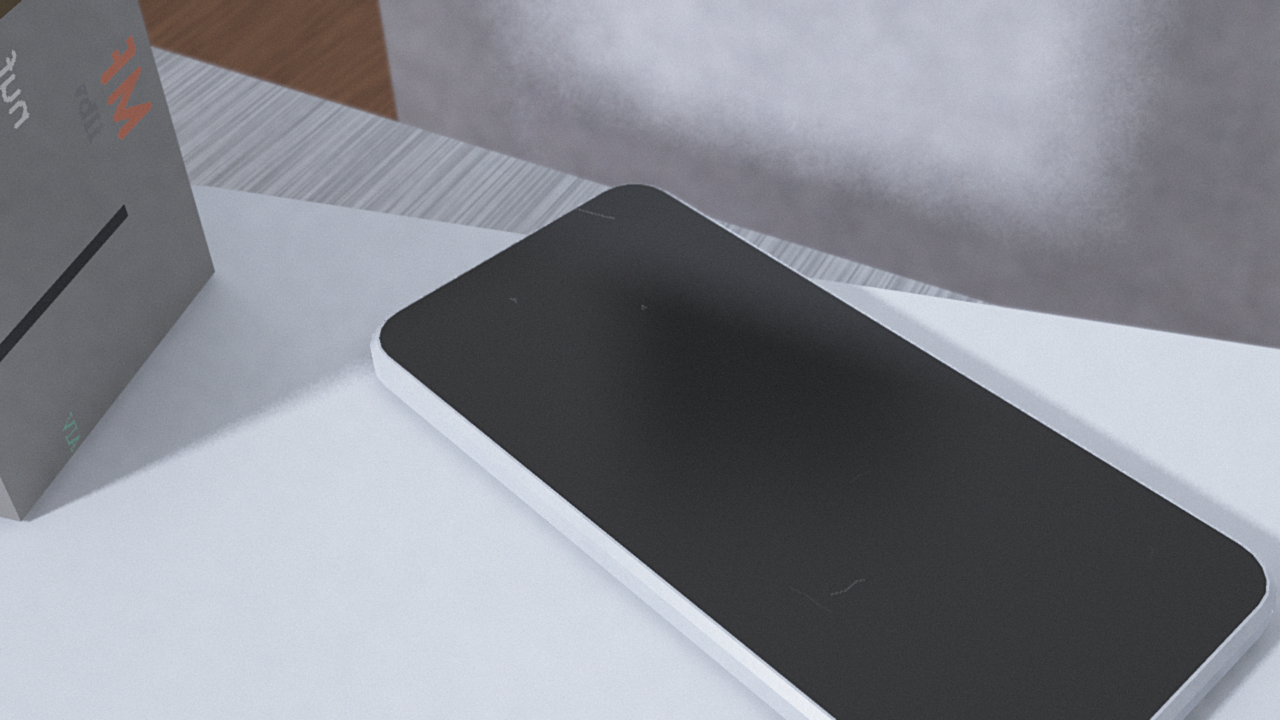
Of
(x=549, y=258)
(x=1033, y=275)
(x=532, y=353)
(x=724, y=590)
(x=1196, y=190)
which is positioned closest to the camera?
(x=724, y=590)

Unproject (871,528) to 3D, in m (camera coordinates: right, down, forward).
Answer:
(0.039, 0.028, 0.257)

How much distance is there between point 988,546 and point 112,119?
172 mm

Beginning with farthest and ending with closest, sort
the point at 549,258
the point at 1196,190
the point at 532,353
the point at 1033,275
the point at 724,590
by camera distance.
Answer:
1. the point at 1033,275
2. the point at 1196,190
3. the point at 549,258
4. the point at 532,353
5. the point at 724,590

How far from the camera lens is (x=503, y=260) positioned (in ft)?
1.021

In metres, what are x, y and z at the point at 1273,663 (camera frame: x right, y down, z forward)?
(0.101, 0.049, 0.245)

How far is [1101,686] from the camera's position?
0.233m

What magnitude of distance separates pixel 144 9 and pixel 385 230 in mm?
1596

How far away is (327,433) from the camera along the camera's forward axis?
0.946 ft

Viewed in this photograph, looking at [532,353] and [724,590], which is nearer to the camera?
[724,590]

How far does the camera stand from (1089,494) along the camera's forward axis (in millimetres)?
261

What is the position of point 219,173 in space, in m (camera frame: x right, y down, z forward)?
(-0.097, -0.043, 0.354)

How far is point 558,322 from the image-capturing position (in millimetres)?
297

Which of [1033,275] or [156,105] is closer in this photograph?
[156,105]

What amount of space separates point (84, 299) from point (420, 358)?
0.203 ft

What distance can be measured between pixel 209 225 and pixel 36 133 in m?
0.079

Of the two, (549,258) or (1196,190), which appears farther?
(1196,190)

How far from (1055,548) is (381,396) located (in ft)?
0.420

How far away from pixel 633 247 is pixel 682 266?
0.039 ft

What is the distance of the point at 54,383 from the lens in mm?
276

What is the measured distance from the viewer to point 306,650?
0.252 metres

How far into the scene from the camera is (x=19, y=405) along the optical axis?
0.267 metres

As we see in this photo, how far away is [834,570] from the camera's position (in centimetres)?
25.1
